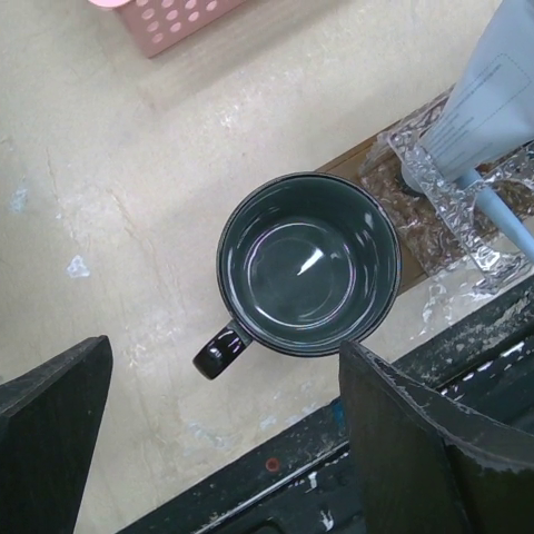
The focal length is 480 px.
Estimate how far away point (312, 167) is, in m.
0.352
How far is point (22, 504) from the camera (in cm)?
8.9
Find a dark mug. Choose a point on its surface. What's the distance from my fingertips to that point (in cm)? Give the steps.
Where the fingertips would meet: pixel (223, 348), depth ≈ 14.8 cm
Dark mug: pixel (308, 260), depth ≈ 31.4 cm
Ahead = object depth - fingertip depth = 31.4 - 14.8 = 16.6 cm
Right of the fingertips ≈ 4.7 cm
Down from the fingertips ≈ -3.0 cm
Total distance = √(ahead² + right² + down²) = √(16.6² + 4.7² + (-3.0)²) = 17.5 cm
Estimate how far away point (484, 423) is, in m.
0.083
